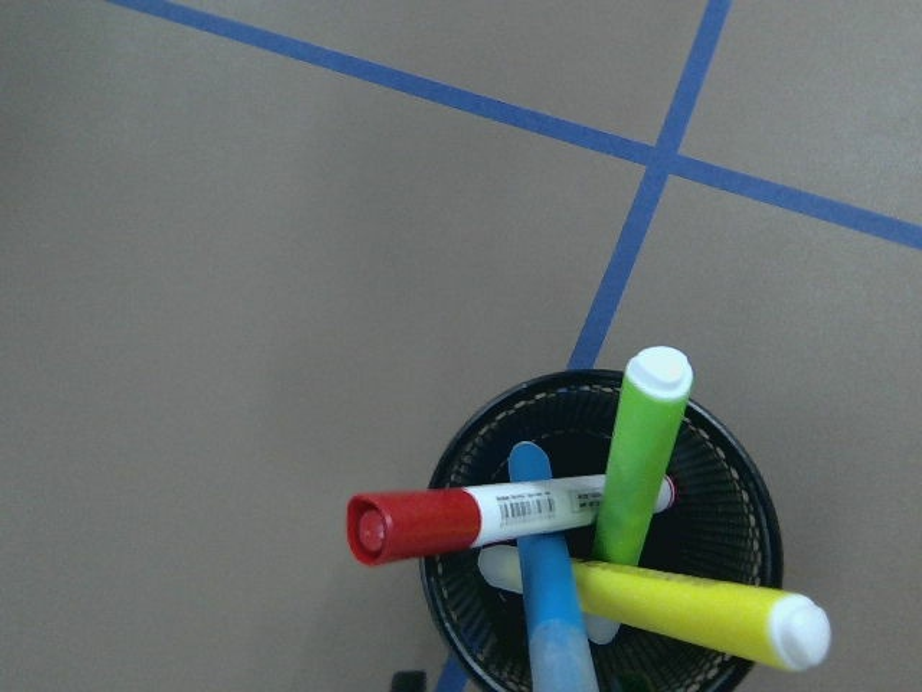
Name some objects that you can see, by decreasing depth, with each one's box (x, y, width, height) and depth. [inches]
- black mesh cup: [421, 371, 361, 321], 7.5 in
- blue marker: [509, 443, 90, 249], 6.3 in
- green marker: [586, 346, 107, 297], 6.0 in
- red marker: [347, 474, 329, 91], 5.7 in
- yellow marker: [478, 546, 353, 124], 5.4 in

